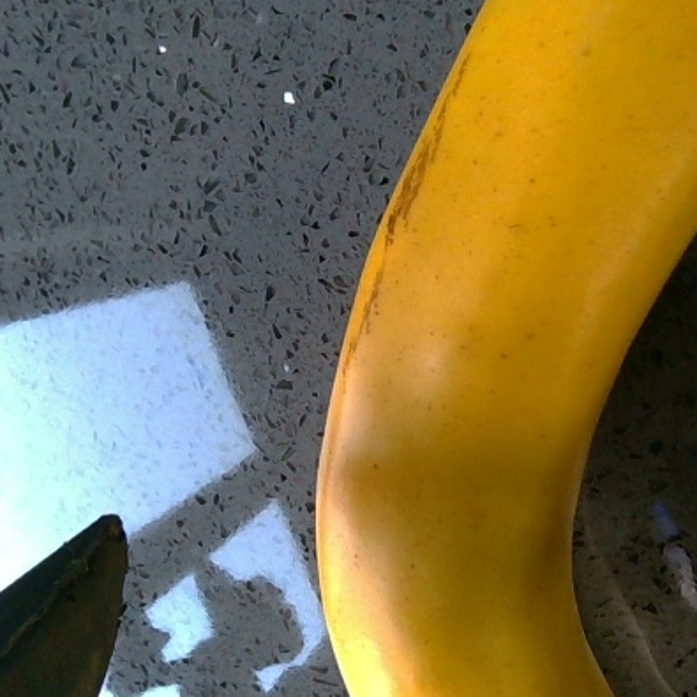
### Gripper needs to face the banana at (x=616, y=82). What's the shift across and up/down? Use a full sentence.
Lining the jaws up with the banana at (x=616, y=82) requires a translation of 20 millimetres to the right and 60 millimetres up.

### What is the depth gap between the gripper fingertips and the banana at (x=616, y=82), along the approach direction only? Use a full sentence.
Ignoring sideways offset, the banana at (x=616, y=82) is ahead of the fingertips along the tool axis by 5 millimetres.

